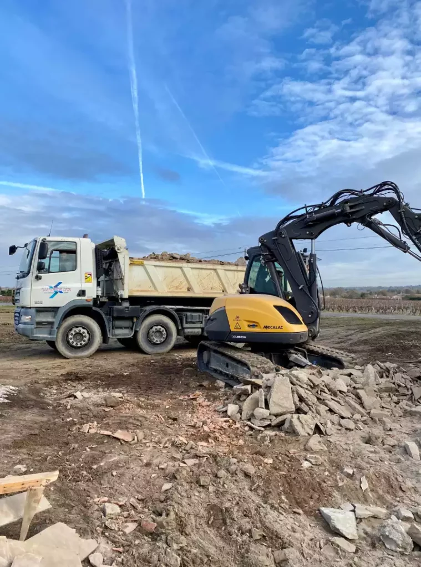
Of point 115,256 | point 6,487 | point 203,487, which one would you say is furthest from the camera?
point 115,256

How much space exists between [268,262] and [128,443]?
14.4 feet

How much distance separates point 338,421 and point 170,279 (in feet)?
24.5

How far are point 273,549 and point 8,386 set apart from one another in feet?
20.1

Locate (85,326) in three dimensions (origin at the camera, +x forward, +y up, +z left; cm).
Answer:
(1094, -112, 321)

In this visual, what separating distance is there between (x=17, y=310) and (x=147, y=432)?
748cm

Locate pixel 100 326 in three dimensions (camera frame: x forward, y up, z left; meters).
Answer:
(11.37, -1.16, 2.95)

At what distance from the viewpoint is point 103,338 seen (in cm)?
1158

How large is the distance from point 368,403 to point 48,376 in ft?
20.5

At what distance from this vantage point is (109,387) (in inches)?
300

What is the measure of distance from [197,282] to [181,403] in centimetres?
623

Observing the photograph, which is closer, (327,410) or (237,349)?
(327,410)

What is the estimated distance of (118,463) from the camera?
4.21 metres

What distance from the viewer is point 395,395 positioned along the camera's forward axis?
628cm

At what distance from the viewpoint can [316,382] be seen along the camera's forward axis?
18.8 feet

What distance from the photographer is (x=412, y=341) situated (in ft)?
47.3

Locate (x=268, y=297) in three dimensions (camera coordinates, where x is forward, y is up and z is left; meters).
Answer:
(7.28, -0.23, -0.99)

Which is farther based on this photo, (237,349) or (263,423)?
(237,349)

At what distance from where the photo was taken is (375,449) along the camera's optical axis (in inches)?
181

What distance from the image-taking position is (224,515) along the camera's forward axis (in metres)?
3.33

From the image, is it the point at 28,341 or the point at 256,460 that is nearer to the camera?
the point at 256,460

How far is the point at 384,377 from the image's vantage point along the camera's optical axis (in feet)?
22.2

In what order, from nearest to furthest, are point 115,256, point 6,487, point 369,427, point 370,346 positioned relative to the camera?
point 6,487, point 369,427, point 115,256, point 370,346
